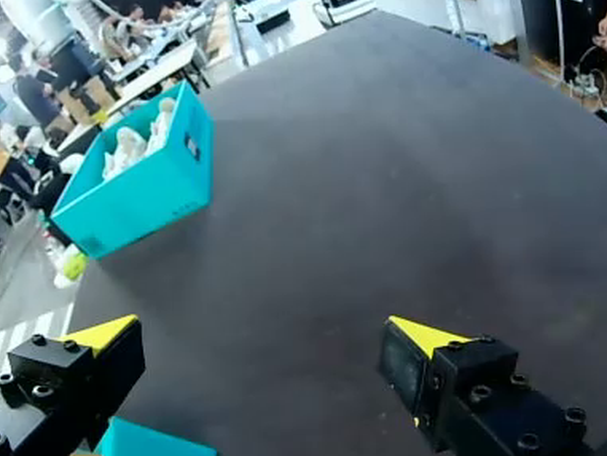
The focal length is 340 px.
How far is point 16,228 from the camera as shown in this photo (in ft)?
12.318

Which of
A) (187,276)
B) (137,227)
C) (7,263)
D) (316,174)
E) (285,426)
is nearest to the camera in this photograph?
(285,426)

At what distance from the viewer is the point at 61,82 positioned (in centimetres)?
51.1

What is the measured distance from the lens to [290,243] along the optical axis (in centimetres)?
45.2

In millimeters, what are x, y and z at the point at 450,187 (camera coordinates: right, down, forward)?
(190, -48, 403)

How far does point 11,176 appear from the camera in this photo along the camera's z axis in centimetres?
355.3

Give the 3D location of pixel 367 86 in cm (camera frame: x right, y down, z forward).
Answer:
(13.7, -28.6, 64.5)

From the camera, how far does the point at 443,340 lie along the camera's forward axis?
9.0cm

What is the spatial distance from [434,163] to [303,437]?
0.374 meters

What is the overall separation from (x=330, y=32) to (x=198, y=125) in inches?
23.69

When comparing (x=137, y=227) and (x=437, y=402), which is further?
(x=137, y=227)

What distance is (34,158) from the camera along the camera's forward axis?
4.185 meters

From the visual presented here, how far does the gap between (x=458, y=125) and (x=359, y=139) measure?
0.166 metres

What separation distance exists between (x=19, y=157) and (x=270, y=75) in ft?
18.489

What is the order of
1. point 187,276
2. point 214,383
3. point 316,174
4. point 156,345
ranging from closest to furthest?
point 214,383
point 156,345
point 187,276
point 316,174

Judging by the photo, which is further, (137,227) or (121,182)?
(137,227)

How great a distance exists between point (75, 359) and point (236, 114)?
815mm

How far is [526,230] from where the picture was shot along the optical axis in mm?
320

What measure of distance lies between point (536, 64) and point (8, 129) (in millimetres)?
6990

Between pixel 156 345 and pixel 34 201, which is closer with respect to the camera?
pixel 156 345

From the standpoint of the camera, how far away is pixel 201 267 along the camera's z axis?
0.485 meters

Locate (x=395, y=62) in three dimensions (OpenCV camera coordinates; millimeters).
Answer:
(215, -359, 668)

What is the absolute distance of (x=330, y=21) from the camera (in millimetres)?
2774
